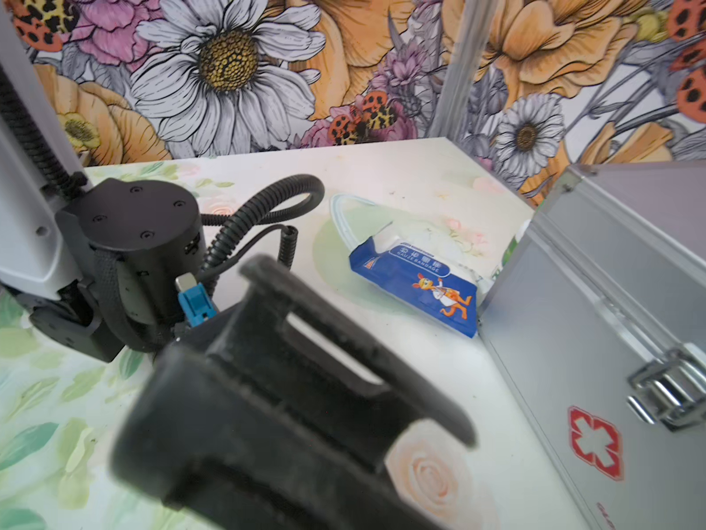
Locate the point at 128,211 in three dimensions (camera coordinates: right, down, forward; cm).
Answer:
(-12.6, -2.8, 15.2)

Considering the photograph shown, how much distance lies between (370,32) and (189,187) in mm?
399

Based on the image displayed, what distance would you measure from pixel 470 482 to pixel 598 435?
86mm

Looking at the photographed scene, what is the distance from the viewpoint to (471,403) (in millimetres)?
265

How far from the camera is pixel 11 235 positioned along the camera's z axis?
14.0 centimetres

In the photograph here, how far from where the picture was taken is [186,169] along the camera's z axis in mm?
493

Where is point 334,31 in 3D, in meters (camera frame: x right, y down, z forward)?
(-0.036, -0.368, 0.517)

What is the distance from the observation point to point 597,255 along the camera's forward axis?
19.6 cm

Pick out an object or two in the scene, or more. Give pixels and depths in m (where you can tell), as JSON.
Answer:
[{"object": "black microphone clip", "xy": [291, 389]}, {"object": "silver first-aid case", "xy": [636, 321], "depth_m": 0.179}, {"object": "blue bandage packet", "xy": [415, 283], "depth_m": 0.316}]

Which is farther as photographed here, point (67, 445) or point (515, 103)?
point (515, 103)

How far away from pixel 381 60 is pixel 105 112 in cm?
49.3

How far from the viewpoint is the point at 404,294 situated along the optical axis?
1.020 feet

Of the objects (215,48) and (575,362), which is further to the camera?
(215,48)

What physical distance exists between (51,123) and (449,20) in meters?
0.634

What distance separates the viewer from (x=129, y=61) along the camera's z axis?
1.446ft

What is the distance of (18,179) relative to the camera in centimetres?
13.3

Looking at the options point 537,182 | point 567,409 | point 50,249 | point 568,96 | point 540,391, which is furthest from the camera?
point 537,182

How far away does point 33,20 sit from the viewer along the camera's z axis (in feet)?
1.232
